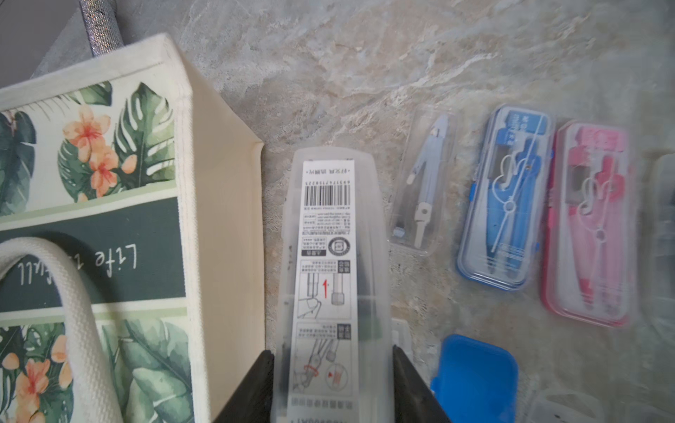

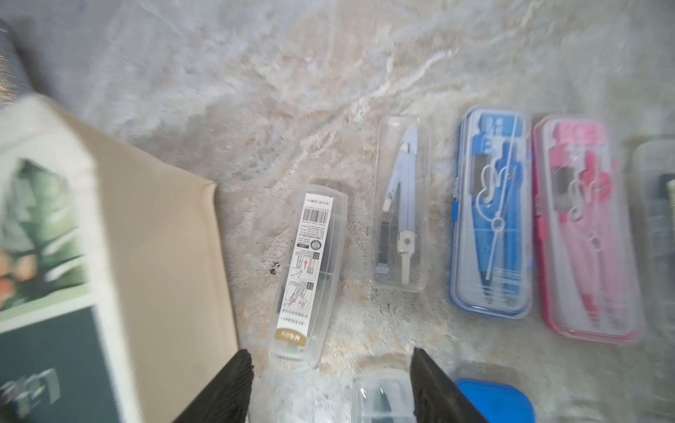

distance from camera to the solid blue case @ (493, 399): 6.3 inches
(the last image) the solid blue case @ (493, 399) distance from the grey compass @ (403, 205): 5.5 inches
